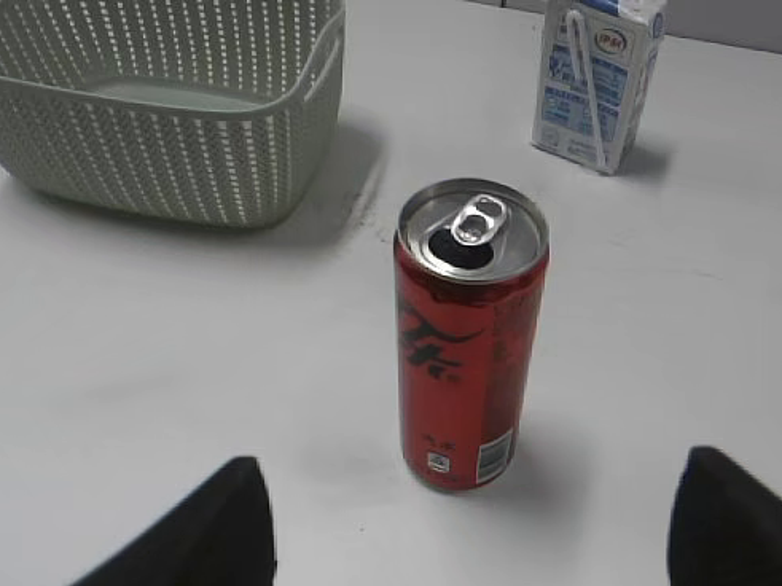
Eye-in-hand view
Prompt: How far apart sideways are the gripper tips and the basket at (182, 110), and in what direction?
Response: Around 135 millimetres left.

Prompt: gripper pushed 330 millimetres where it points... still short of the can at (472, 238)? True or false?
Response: False.

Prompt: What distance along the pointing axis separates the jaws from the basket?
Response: The basket is 294 millimetres ahead.

